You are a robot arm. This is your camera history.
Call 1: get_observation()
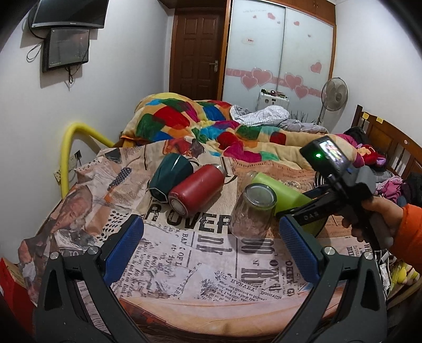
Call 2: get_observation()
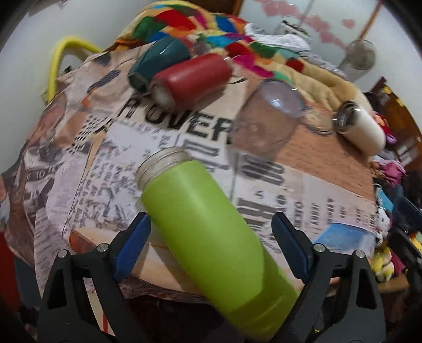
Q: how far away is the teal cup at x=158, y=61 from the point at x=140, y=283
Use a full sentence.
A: In the real scene, the point at x=140, y=283 and the teal cup at x=158, y=61 are separated by 26 cm, point to point.
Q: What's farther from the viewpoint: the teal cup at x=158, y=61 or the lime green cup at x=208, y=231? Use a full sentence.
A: Depth comparison of the teal cup at x=158, y=61 and the lime green cup at x=208, y=231: the farther is the teal cup.
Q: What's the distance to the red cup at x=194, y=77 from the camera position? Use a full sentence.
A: The estimated depth of the red cup at x=194, y=77 from the camera is 17 cm.
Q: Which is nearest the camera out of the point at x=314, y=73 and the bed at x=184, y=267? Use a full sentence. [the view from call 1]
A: Of the point at x=314, y=73 and the bed at x=184, y=267, the camera is closer to the bed at x=184, y=267.
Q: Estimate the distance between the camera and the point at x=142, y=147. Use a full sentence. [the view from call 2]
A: The distance from the camera to the point at x=142, y=147 is 18 cm.
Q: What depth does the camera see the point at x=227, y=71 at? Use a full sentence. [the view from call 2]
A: In camera coordinates, the point at x=227, y=71 has a depth of 20 cm.
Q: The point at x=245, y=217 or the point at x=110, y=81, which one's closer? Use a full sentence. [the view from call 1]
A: In the comparison between the point at x=110, y=81 and the point at x=245, y=217, the closer to the camera is the point at x=245, y=217.
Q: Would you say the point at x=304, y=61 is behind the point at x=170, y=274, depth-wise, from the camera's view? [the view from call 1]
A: Yep.
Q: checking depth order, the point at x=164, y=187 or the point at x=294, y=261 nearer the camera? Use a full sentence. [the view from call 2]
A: Comparing how far the point at x=164, y=187 and the point at x=294, y=261 are from the camera, the nearer is the point at x=294, y=261.
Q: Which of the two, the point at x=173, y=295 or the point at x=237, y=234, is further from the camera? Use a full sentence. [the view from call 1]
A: In terms of distance to the camera, between the point at x=173, y=295 and the point at x=237, y=234 the larger belongs to the point at x=237, y=234.
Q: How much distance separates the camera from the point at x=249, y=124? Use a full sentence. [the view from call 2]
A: Looking through the camera, the point at x=249, y=124 is about 16 cm away.
